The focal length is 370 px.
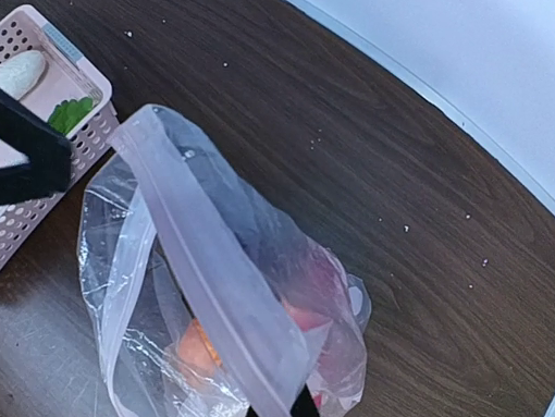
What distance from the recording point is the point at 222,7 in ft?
1.419

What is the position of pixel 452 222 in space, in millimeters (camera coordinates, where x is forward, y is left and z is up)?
(394, -201, -18)

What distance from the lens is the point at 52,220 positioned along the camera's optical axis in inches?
13.64

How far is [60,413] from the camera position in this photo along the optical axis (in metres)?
0.300

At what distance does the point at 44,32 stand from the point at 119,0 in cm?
14.7

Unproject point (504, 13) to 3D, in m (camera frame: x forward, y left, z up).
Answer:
(0.292, -0.234, 0.197)

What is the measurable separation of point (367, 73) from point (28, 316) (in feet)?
1.587

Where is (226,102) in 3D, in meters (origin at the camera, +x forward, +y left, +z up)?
(0.398, 0.057, 0.117)

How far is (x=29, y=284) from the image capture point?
1.076ft

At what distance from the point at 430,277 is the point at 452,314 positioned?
5.1cm

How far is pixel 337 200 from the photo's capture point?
386mm

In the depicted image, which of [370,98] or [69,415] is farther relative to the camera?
[370,98]

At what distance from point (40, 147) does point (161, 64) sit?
0.361m

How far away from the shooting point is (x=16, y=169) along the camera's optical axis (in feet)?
0.290

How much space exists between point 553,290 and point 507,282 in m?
0.089

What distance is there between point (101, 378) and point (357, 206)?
0.321 meters

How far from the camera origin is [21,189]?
0.090 metres

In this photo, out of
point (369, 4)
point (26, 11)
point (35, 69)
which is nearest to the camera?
point (26, 11)

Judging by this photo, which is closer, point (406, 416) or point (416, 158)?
point (406, 416)

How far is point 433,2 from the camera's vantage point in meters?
0.340

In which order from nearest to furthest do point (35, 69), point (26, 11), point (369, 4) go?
point (26, 11)
point (35, 69)
point (369, 4)

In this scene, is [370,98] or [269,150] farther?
[370,98]

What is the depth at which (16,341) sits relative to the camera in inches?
12.26
